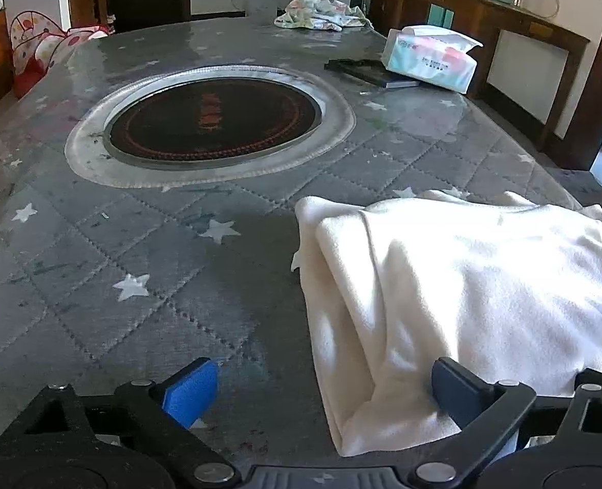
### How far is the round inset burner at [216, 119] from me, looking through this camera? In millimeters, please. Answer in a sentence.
In camera coordinates, the round inset burner at [216, 119] has a depth of 379 mm.

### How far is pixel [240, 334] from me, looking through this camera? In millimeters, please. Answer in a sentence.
In camera coordinates, pixel [240, 334] has a depth of 192 mm.

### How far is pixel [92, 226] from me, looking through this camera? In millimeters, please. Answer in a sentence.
In camera coordinates, pixel [92, 226] has a depth of 248 mm.

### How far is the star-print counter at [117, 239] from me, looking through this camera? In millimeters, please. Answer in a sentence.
In camera coordinates, the star-print counter at [117, 239] has a depth of 239 mm.

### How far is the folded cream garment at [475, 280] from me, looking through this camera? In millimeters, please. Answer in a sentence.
In camera coordinates, the folded cream garment at [475, 280] has a depth of 192 mm.

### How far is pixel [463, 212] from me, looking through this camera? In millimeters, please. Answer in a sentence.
In camera coordinates, pixel [463, 212] has a depth of 233 mm.

